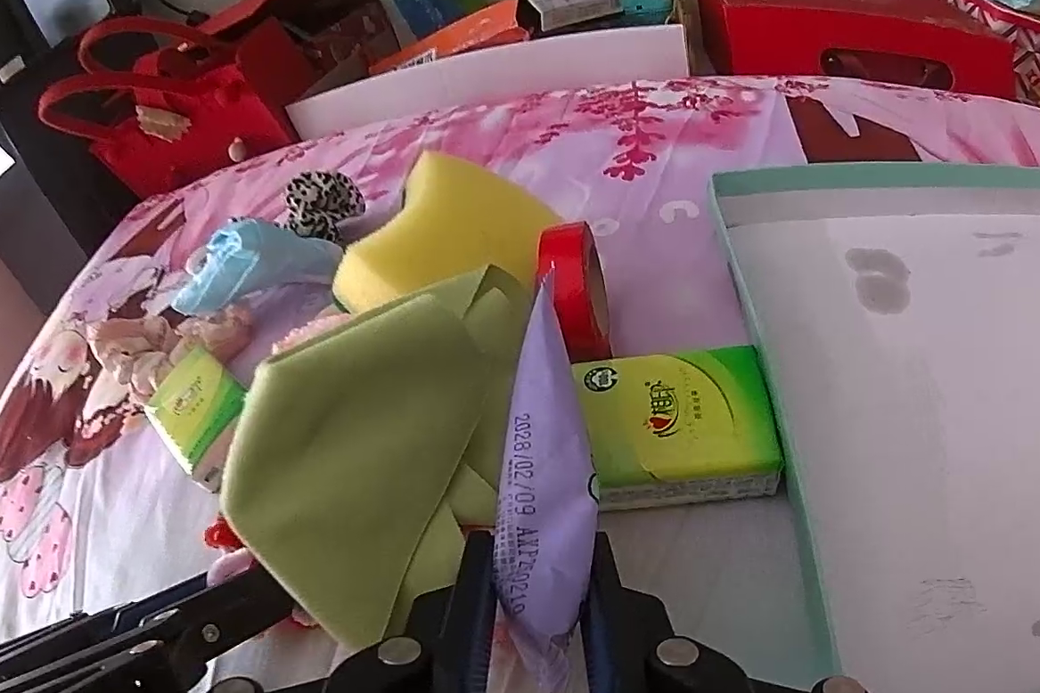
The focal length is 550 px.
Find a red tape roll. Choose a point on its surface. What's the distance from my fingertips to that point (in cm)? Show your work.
Where the fingertips would meet: at (534, 554), depth ≈ 12.9 cm
Red tape roll: at (567, 255), depth ≈ 17.5 cm
Ahead = object depth - fingertip depth = 17.5 - 12.9 = 4.6 cm
Right of the fingertips ≈ 1.1 cm
Down from the fingertips ≈ -8.5 cm
Distance = √(ahead² + right² + down²) = √(4.6² + 1.1² + (-8.5)²) = 9.7 cm
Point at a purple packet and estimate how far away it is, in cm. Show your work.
Location: (547, 512)
Opposite edges: (500, 484), (591, 493)
Span in the image = √((591 - 500)² + (493 - 484)²) = 91 px
Real span ≈ 1.9 cm
Depth = focal length × real span / span in the image = 550 × 1.9 / 91 = 11.5 cm
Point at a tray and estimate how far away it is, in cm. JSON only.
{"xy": [998, 359], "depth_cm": 15.7}
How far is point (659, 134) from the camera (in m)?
0.315
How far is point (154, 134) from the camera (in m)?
0.468
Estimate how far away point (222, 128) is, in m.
0.487
